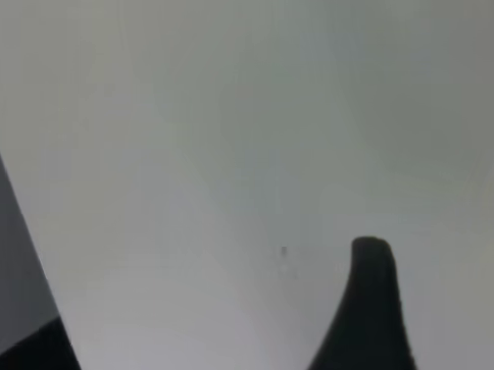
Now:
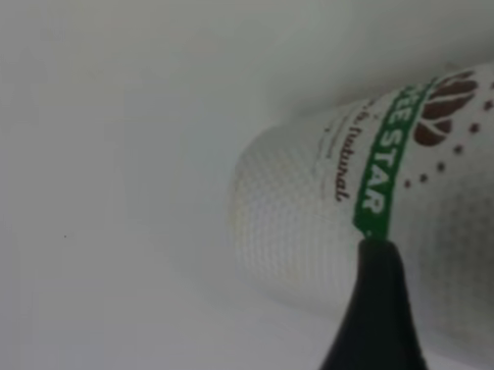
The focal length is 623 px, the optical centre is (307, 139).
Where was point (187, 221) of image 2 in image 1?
[373, 12]
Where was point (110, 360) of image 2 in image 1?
[256, 137]
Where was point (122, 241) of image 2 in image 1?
[303, 31]
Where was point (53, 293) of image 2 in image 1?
[211, 81]
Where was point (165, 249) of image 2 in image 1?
[345, 36]
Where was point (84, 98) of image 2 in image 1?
out of view
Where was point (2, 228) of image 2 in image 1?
[172, 24]
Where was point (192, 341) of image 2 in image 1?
[347, 113]
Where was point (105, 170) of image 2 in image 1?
out of view
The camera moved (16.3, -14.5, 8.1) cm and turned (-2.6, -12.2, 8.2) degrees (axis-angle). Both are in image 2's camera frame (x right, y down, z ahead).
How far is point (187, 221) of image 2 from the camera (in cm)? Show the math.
In image 1: (373, 12)
Lens distortion: small
Without the rotation = (373, 12) rotated by (2.6, 12.2, -8.2) degrees = (491, -42)
Shift in x = 491 - 187 = 304 px
Pixels from centre = 491 - 307 = 184 px
Depth = (focal length · move right - pixels from centre · move ahead) / shift = (623 · 16.3 - 184 · 8.1) / 304 = (10154.9 - 1490.4) / 304 = 8664.5 / 304 = 28.5 cm
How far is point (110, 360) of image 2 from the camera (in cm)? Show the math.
In image 1: (256, 137)
Lens distortion: small
Without the rotation = (256, 137) rotated by (2.6, 12.2, -8.2) degrees = (387, 106)
Shift in x = 387 - 110 = 277 px
Pixels from centre = 387 - 307 = 80 px
Depth = (focal length · move right - pixels from centre · move ahead) / shift = (623 · 16.3 - 80 · 8.1) / 277 = (10154.9 - 648) / 277 = 9506.9 / 277 = 34.3 cm
